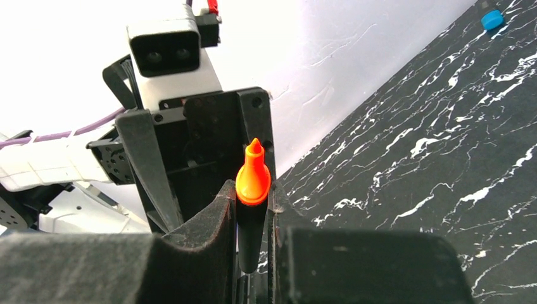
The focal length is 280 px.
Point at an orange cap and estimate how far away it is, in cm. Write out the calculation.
Pixel: (252, 183)
Opposite edges: (253, 139), (253, 205)
Size in the image = 205 - 139 = 66 px
True size ≈ 2.9 cm
Depth = focal length × true size / size in the image = 280 × 2.9 / 66 = 12.3 cm
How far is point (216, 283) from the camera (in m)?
0.065
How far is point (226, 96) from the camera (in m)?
0.199
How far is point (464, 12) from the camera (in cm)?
56.3
